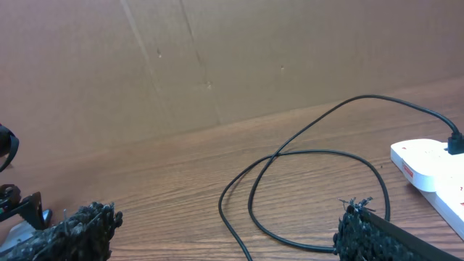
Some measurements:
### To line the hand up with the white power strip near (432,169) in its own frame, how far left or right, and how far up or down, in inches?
right 8.9 inches / down 3.1 inches

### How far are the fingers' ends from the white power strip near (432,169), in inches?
11.1 inches

